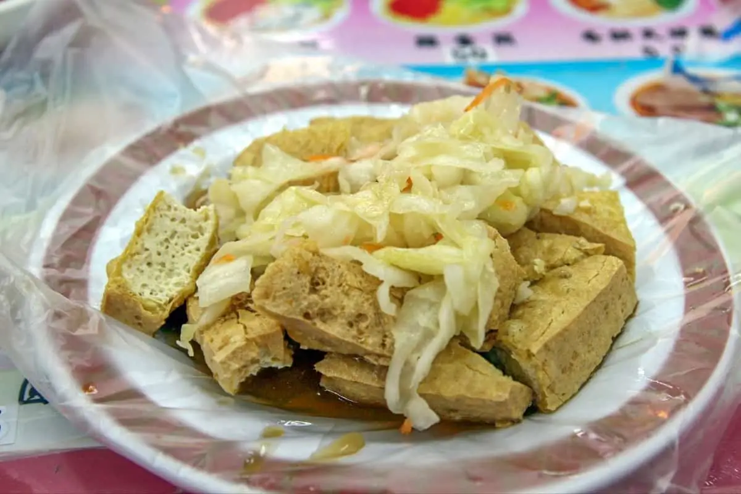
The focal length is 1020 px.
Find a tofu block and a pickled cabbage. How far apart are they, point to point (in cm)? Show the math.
Tofu block: at (438, 389), depth ≈ 24.4 cm
Pickled cabbage: at (405, 221), depth ≈ 25.5 cm
Gap across the image ≈ 4.1 cm
Depth gap = 25.5 - 24.4 = 1.1 cm
Straight-line distance = √(gap across the image² + depth gap²) = √(4.1² + 1.1²) = 4.2 cm
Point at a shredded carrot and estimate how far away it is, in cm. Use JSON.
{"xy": [488, 92], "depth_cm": 29.9}
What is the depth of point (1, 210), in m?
0.295
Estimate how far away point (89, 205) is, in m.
0.302
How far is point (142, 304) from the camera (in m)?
0.266
